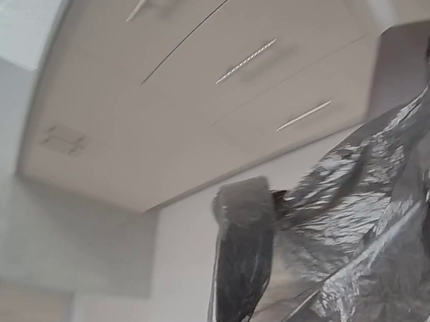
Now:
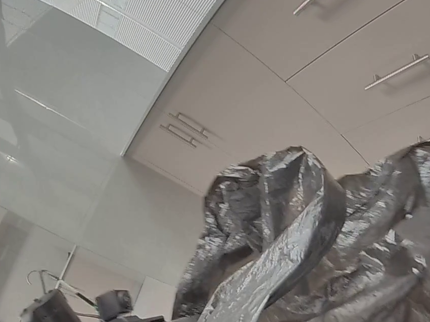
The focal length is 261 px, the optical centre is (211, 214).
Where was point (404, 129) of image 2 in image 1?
[271, 112]
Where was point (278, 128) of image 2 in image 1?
[150, 127]
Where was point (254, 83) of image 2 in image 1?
[115, 88]
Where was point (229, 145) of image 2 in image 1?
[111, 149]
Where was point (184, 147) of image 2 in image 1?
[70, 156]
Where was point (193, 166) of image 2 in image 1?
[81, 174]
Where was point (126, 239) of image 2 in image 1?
[33, 258]
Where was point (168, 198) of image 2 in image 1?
[68, 207]
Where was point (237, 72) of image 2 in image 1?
[96, 81]
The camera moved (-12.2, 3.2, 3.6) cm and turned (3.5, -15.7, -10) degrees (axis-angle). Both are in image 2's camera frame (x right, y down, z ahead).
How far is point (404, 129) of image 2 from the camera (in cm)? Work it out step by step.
Match in image 1: (271, 112)
Lens distortion: too large to triangulate
Estimated depth ≈ 55.3 cm
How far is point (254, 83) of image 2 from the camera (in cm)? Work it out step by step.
Match in image 1: (115, 88)
Lens distortion: too large to triangulate
Estimated depth ≈ 60.6 cm
